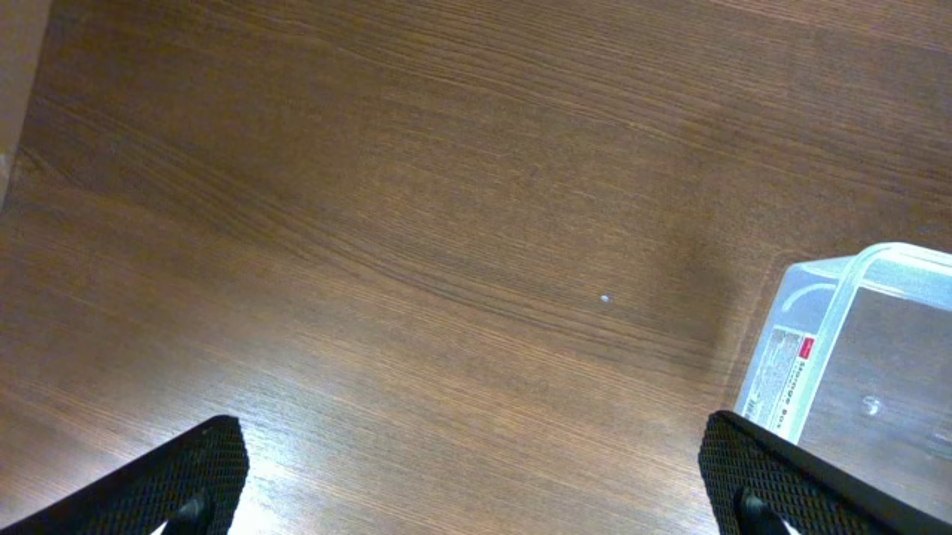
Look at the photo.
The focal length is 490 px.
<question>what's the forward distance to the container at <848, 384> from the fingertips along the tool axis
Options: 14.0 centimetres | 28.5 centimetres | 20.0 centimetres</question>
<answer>20.0 centimetres</answer>
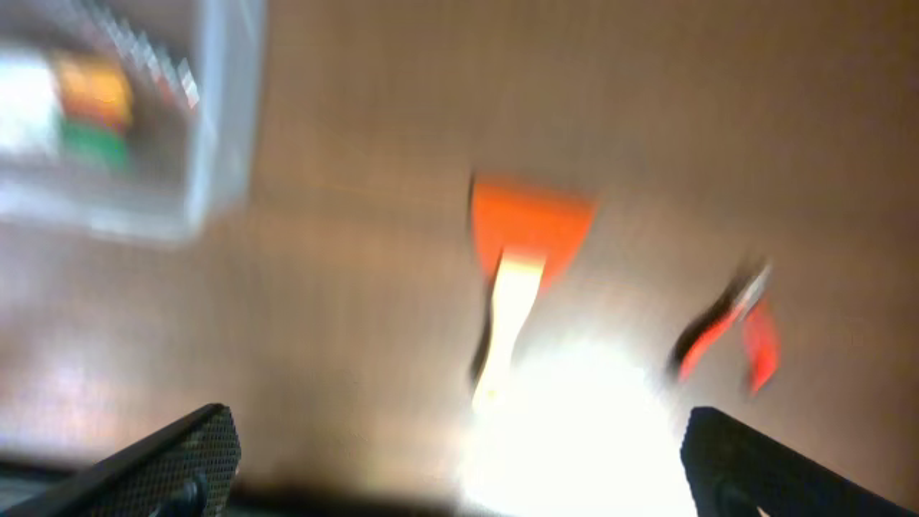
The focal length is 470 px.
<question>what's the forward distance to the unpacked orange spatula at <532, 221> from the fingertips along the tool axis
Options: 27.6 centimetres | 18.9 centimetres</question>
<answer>27.6 centimetres</answer>
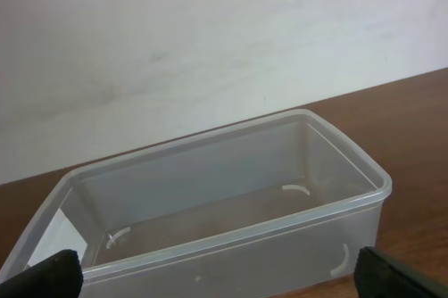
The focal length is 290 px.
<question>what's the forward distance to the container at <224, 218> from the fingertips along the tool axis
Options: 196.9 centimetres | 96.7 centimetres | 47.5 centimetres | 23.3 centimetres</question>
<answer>23.3 centimetres</answer>
